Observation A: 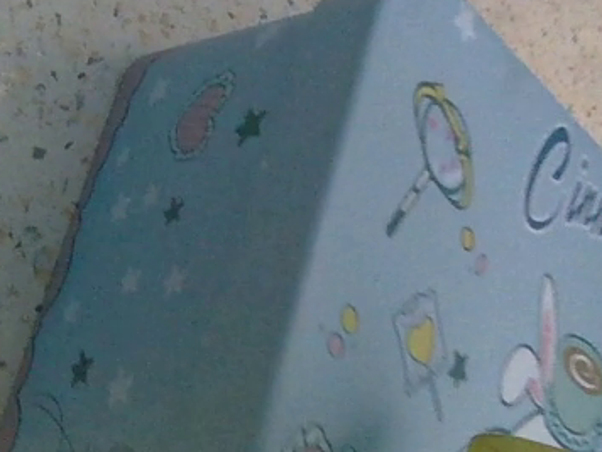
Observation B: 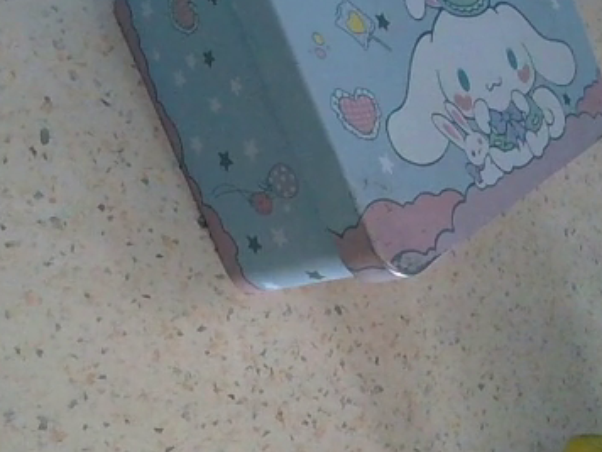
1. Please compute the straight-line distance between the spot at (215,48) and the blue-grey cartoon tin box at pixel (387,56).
5.3 centimeters
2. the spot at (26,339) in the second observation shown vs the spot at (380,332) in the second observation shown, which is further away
the spot at (380,332) in the second observation shown
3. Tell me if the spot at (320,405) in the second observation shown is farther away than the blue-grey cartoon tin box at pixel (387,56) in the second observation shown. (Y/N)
Y
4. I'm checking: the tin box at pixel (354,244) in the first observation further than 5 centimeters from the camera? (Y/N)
Y
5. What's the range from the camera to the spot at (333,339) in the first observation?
9.1 centimeters
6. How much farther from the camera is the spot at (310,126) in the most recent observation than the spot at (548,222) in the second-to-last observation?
5.4 centimeters
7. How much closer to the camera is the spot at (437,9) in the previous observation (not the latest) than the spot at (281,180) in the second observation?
9.8 centimeters
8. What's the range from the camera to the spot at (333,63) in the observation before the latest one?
9.9 centimeters
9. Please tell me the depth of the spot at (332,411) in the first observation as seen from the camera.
9.1 centimeters
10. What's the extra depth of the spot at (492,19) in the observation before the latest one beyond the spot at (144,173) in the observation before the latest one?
13.6 centimeters
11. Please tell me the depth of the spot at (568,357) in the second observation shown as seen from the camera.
38.4 centimeters
